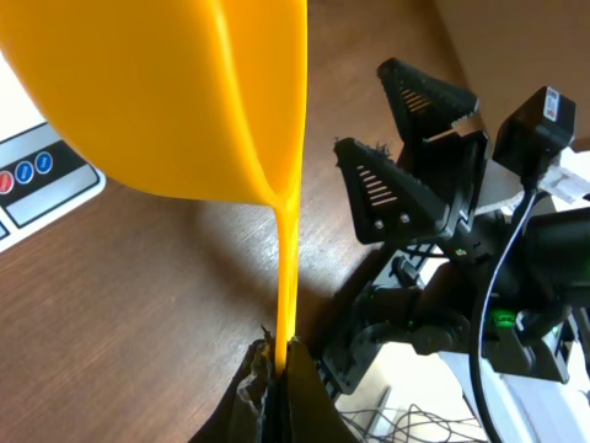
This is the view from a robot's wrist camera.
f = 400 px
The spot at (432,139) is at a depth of 34.0 centimeters.
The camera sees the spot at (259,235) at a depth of 42.5 centimeters.
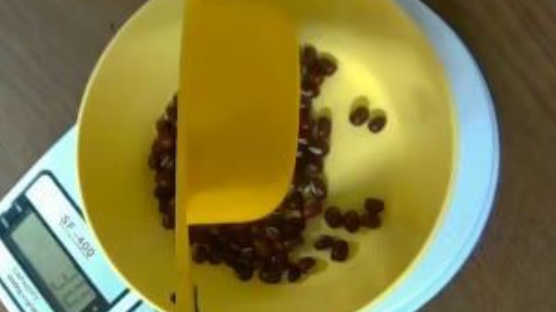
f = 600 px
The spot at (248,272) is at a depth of 22.0 centimeters.
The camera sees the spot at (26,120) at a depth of 29.0 centimeters.
